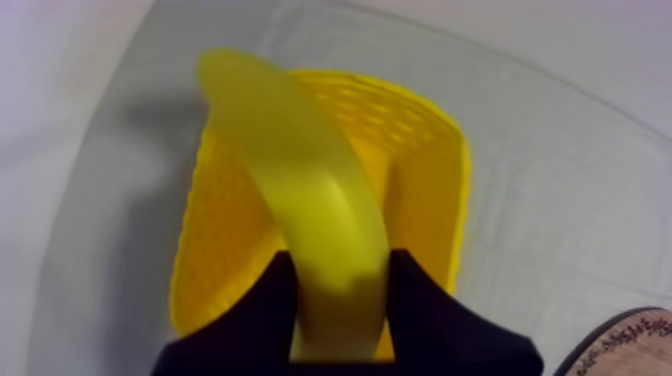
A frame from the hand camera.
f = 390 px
Question: What distance is there between the surface at (187, 281) and the surface at (530, 222)?
Answer: 333 mm

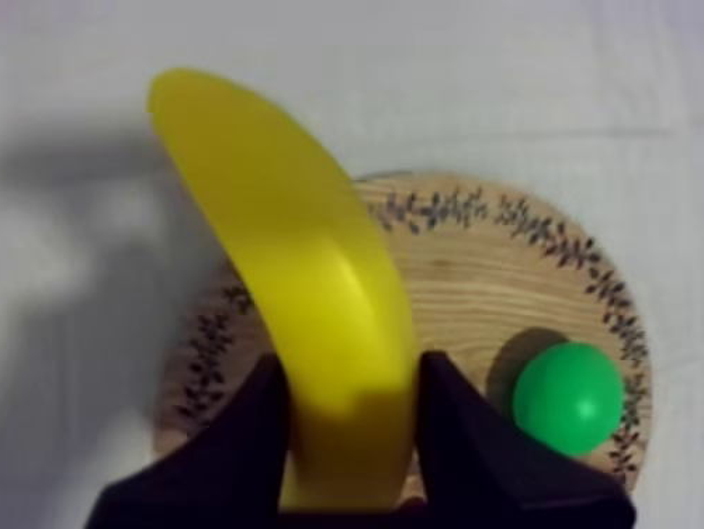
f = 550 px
Question: What distance is there between the surface at (461, 248) and the surface at (666, 483)?
Answer: 258 mm

